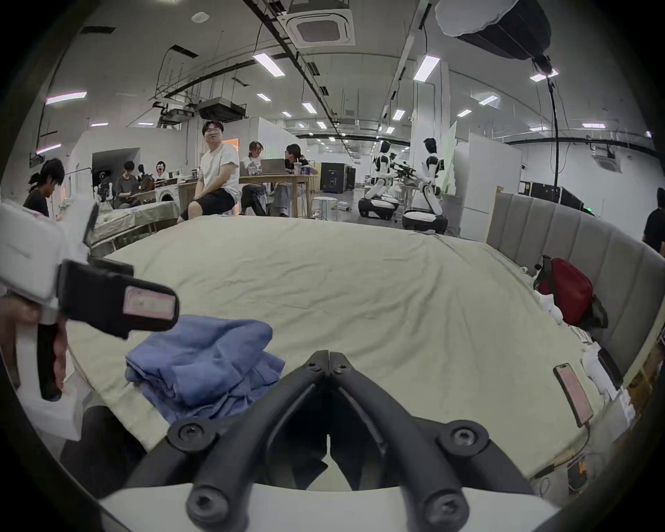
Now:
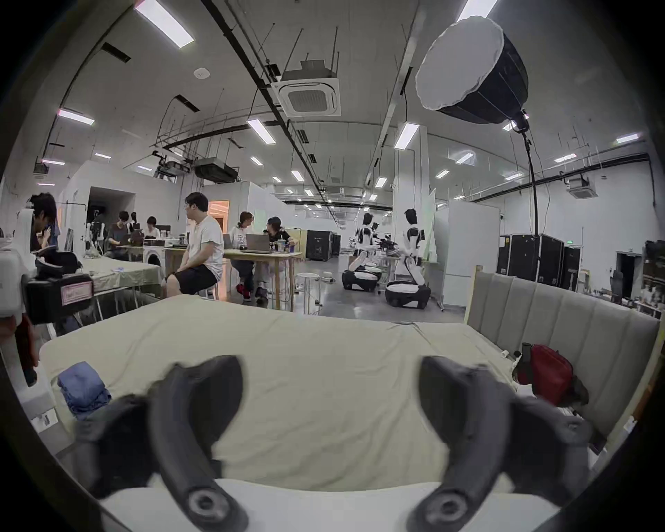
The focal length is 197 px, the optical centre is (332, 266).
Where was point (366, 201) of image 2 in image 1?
[383, 134]
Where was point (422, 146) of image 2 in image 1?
[443, 81]
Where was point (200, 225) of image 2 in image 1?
[216, 151]
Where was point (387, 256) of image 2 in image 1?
[404, 187]
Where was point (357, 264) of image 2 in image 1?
[373, 192]
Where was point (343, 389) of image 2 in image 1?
[372, 269]
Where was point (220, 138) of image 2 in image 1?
[224, 77]
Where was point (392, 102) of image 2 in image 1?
[410, 34]
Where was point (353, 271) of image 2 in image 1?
[370, 199]
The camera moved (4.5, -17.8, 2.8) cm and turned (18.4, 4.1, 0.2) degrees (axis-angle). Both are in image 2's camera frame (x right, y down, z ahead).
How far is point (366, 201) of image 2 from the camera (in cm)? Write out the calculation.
Match in image 1: (383, 134)
Lens distortion: too large to triangulate
Depth by eye ≈ 863.4 cm
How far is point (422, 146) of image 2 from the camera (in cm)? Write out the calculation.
Match in image 1: (443, 81)
Lens distortion: too large to triangulate
Depth by eye ≈ 518.5 cm
